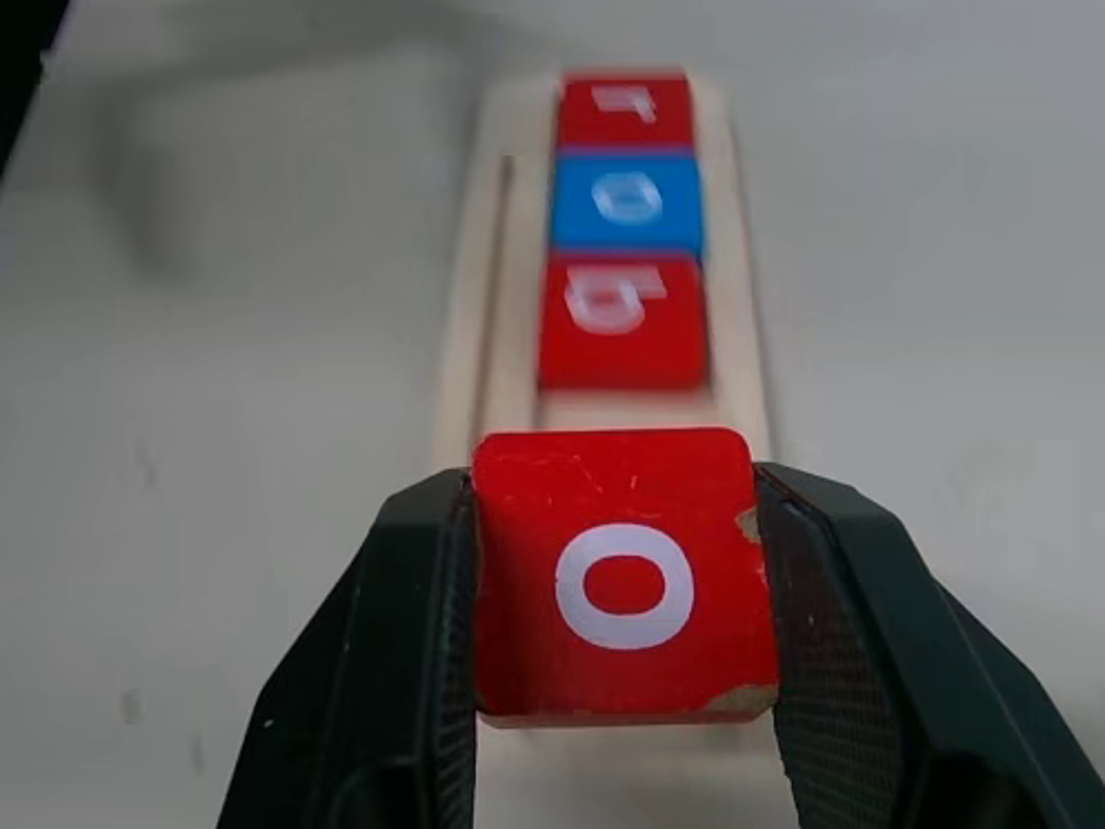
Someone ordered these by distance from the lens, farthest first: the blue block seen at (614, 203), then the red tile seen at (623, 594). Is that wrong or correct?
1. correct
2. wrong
1
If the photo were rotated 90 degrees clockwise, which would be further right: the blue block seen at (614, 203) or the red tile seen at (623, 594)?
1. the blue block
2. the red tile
1
